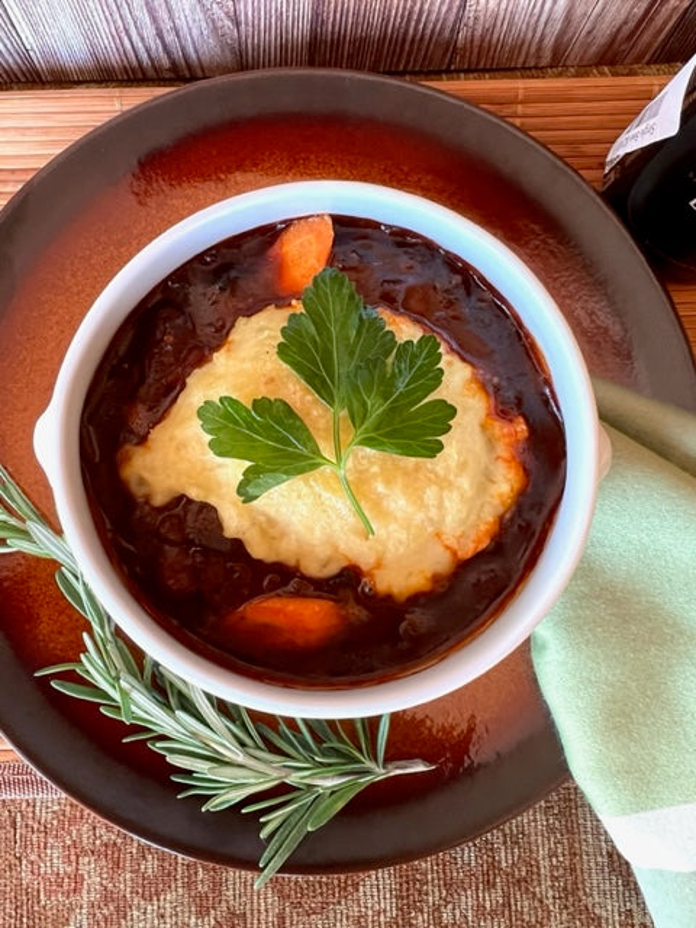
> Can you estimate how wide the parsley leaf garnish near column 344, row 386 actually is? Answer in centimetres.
roughly 5.5 cm
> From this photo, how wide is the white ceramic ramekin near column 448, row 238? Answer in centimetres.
Somewhere near 12.2 cm.
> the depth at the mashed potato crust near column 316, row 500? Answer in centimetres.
35.0 cm or so.
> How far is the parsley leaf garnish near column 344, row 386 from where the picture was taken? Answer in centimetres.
Around 34.2 cm.
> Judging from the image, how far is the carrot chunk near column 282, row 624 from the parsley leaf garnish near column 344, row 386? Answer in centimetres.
Estimated: 5.8 cm.
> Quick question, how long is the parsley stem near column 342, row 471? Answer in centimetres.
Roughly 3.1 cm at its longest.
